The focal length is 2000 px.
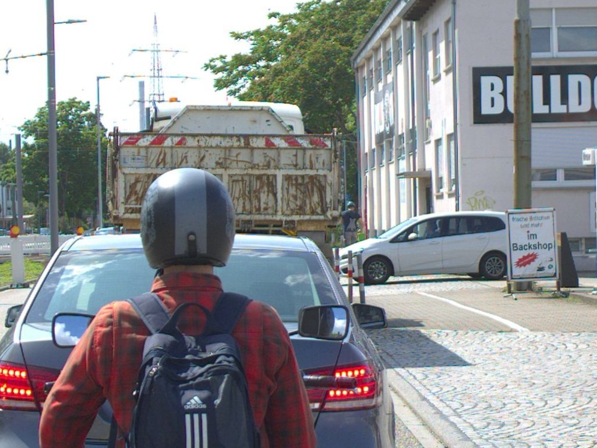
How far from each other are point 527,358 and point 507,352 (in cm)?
94

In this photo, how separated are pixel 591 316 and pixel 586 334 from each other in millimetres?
3385

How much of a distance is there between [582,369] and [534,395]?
245cm

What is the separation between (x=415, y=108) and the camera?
68.2 meters

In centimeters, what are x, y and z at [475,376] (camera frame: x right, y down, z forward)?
(169, 144, 1910)

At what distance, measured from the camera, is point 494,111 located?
49.7 metres

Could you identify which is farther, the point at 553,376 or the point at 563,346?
the point at 563,346

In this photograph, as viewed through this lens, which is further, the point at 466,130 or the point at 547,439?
the point at 466,130

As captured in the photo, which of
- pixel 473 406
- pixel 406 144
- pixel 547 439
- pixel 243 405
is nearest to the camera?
pixel 243 405

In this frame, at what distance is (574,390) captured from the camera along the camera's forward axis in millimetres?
17134

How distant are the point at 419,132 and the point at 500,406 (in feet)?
170

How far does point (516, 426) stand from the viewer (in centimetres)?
1452

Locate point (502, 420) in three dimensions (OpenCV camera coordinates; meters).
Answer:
(1.52, 1.45, 14.91)

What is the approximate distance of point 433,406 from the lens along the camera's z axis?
16.3 metres

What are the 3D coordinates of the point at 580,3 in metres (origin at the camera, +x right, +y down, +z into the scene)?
(7.01, -5.43, 49.74)

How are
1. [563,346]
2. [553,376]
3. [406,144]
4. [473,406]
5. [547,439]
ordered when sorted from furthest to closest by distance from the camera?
1. [406,144]
2. [563,346]
3. [553,376]
4. [473,406]
5. [547,439]

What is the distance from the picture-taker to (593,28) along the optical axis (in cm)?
4993

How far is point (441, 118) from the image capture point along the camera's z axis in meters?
59.4

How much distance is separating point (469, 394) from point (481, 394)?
0.37 feet

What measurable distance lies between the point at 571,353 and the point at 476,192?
2853cm

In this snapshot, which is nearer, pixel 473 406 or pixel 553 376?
pixel 473 406

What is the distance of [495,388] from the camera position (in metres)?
17.5

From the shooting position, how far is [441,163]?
196ft
